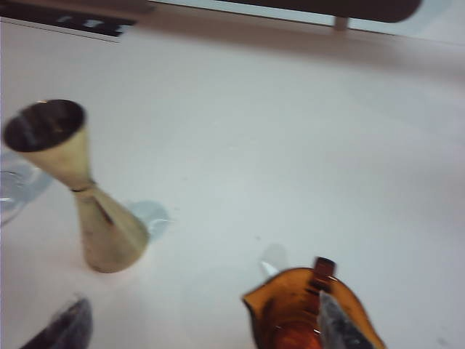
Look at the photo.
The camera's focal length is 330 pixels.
[INFO] the cup at [290, 313] lateral displacement relative to the gripper: right: 1.5 in
[INFO] the jigger at [79, 195] distance from fingertips: 6.1 in
[INFO] the cup at [290, 313] depth along approach from the gripper tips: 2.3 in
